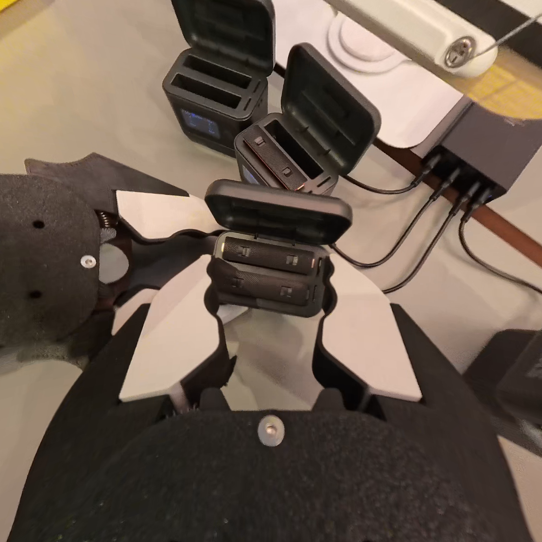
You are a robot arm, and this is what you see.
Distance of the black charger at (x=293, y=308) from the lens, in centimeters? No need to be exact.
About 14 centimeters.
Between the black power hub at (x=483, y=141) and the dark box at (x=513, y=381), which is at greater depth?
The black power hub.
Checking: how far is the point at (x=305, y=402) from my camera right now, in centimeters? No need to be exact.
About 18 centimeters.
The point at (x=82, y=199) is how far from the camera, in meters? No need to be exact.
About 0.11 meters.
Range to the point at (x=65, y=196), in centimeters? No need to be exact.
About 10 centimeters.
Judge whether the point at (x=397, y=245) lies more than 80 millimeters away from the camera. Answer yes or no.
Yes.
